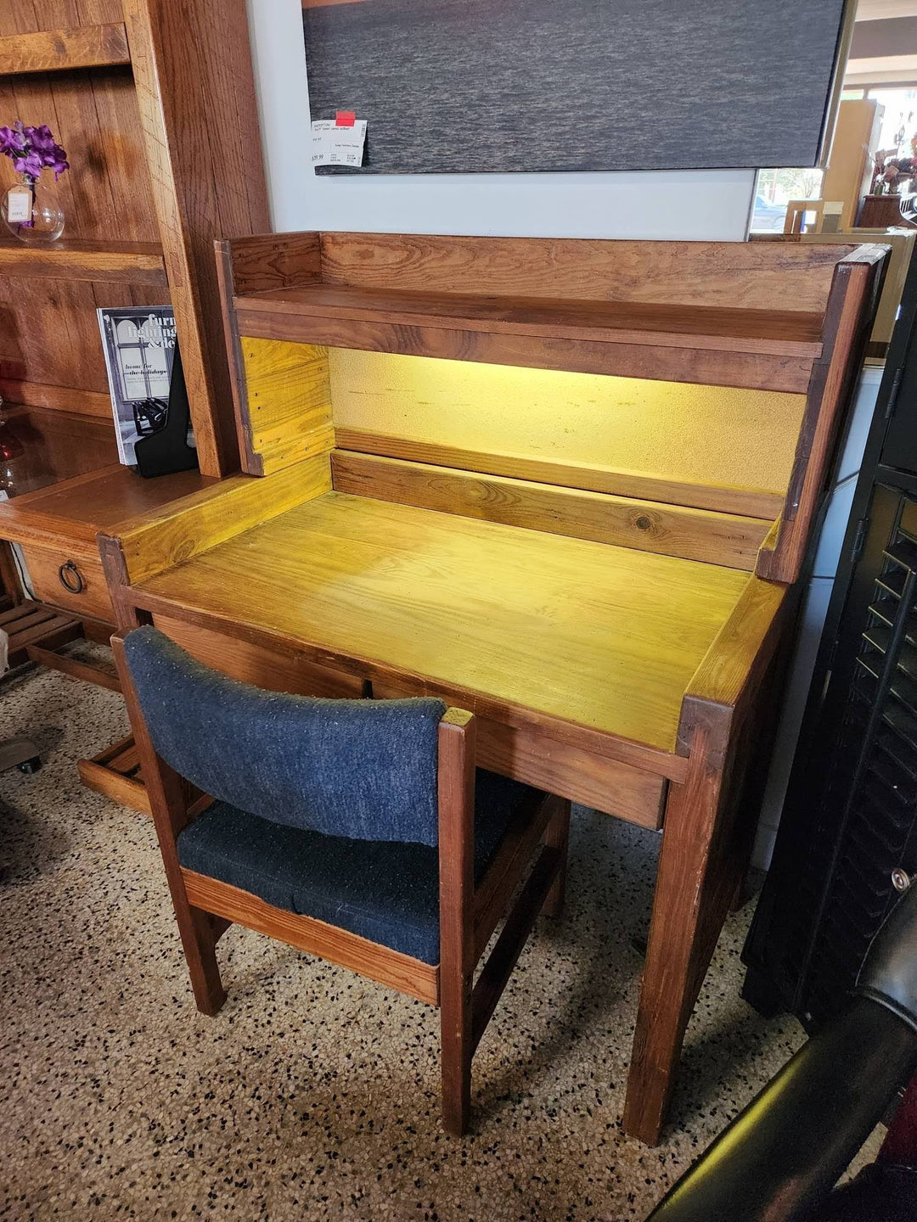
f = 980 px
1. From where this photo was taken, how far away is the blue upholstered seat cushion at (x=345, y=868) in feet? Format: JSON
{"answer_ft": 4.4}
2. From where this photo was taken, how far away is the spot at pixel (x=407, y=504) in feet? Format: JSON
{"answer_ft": 6.0}
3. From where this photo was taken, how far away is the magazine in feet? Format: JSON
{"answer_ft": 6.2}
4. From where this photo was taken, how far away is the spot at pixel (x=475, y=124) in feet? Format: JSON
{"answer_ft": 5.0}
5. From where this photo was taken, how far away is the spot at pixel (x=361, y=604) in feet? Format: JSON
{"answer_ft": 4.8}
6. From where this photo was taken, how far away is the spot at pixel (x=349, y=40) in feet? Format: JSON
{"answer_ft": 5.2}
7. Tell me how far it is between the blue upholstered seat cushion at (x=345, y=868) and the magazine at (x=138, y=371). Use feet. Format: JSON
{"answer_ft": 3.6}
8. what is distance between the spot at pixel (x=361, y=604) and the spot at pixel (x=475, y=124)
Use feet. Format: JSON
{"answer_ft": 2.5}
